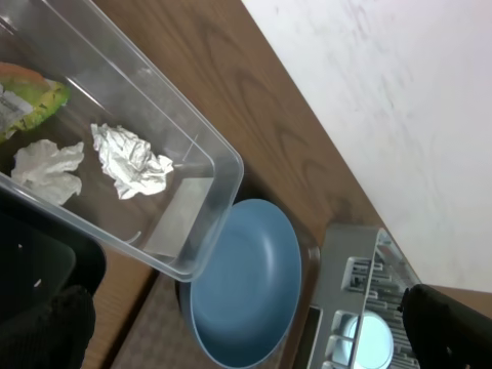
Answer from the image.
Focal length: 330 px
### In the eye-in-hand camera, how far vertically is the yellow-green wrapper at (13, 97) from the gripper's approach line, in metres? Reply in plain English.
It's 0.023 metres up.

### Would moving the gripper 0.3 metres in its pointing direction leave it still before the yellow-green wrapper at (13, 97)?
no

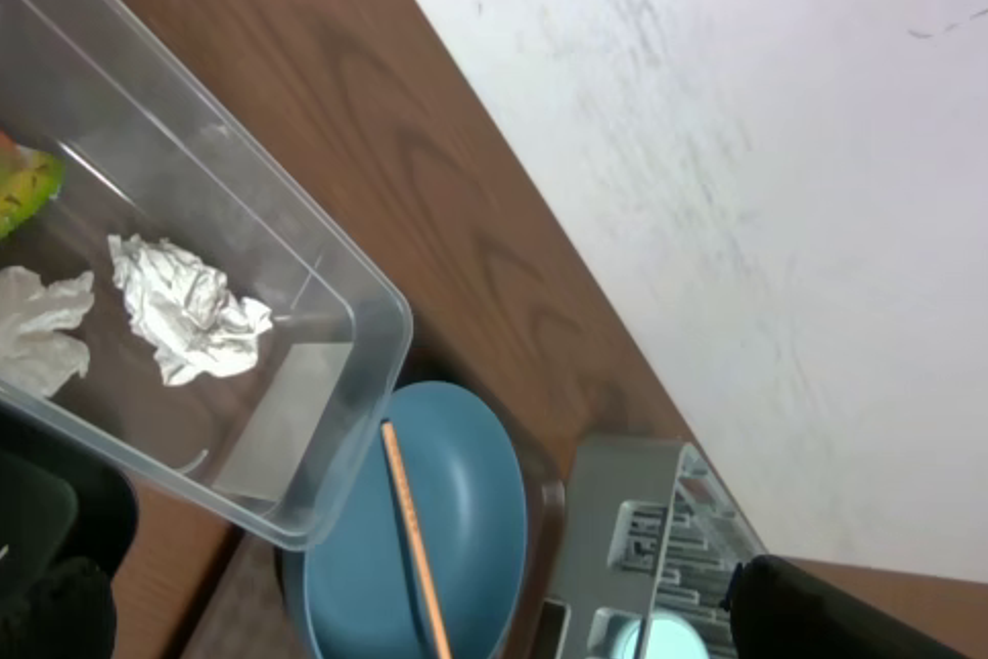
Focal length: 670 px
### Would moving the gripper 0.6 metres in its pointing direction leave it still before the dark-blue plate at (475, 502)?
no

